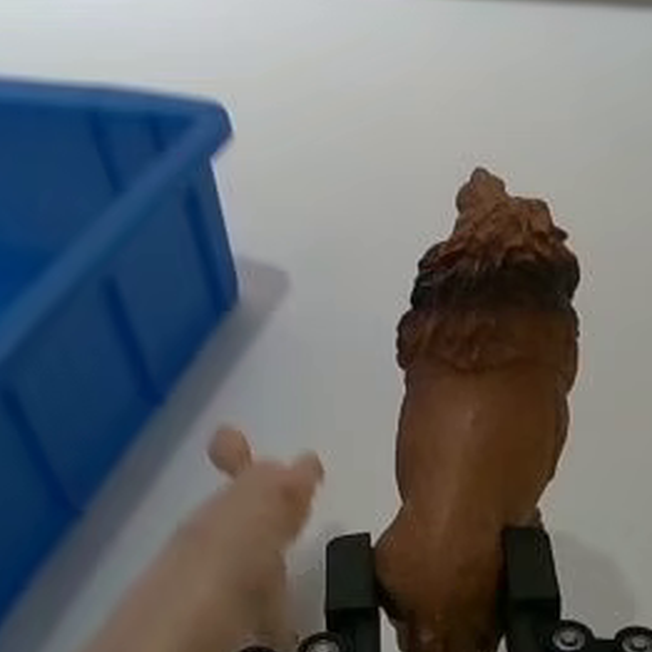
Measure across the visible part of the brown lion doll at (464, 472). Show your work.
Real span: about 2.6 cm
Edge pixels: (396, 466), (550, 481)
Span in pixels = sqrt((550 - 396)^2 + (481 - 466)^2) = 155 px
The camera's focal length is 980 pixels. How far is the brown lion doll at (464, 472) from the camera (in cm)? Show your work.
Distance = focal length * real span / span in pixels = 980 * 2.6 / 155 = 16.4 cm
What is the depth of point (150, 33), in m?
0.53
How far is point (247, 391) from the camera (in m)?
0.32
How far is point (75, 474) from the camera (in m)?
0.28
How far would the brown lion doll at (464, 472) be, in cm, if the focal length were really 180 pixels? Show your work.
Distance = focal length * real span / span in pixels = 180 * 2.6 / 155 = 3.0 cm
